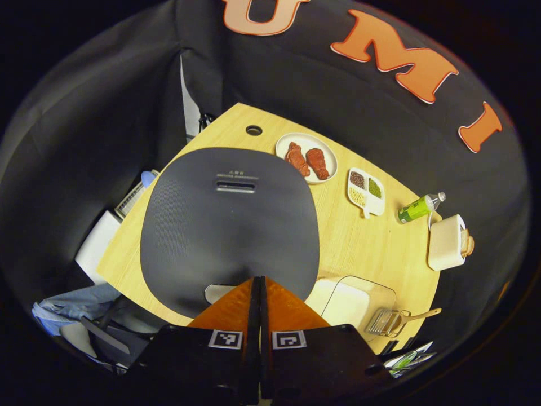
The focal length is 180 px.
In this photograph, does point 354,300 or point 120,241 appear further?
point 354,300

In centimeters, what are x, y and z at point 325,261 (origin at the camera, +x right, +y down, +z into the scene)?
(13.9, 16.5, 41.6)

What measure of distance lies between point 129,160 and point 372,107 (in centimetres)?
112.4

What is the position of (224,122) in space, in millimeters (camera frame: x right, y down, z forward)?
(-162, -331, 572)

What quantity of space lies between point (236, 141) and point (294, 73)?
35.8 cm

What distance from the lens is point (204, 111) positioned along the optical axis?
90.9 centimetres

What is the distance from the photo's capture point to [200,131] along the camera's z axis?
1094mm

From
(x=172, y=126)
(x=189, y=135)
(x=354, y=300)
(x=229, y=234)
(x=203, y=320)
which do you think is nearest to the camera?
(x=203, y=320)

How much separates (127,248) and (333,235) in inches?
20.54

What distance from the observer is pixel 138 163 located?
31.91 inches

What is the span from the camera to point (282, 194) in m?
0.242

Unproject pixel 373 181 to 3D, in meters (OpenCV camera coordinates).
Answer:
(0.372, -0.086, 0.572)

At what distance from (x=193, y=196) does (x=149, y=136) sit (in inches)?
34.83

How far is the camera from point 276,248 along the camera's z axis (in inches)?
8.18

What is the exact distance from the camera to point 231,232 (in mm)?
203

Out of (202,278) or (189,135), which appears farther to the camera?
(189,135)

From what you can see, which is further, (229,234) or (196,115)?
(196,115)

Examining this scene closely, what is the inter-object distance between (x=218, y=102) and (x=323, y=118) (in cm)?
62.2

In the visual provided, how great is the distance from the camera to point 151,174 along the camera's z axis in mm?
1038

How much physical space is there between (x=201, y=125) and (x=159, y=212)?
1.082 m

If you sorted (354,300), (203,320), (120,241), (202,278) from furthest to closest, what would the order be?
(354,300)
(120,241)
(202,278)
(203,320)

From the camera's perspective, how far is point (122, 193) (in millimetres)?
785

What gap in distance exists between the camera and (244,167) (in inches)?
9.78
